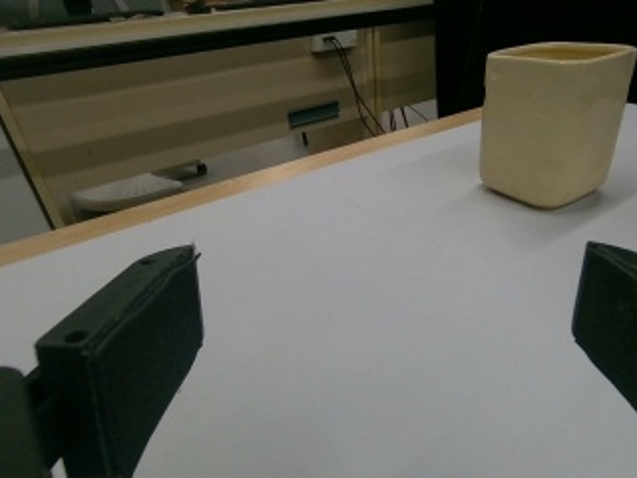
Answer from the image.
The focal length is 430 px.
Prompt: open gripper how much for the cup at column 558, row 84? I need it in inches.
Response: About 3.8 inches across.

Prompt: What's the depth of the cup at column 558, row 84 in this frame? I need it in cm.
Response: Estimated at 28.3 centimeters.

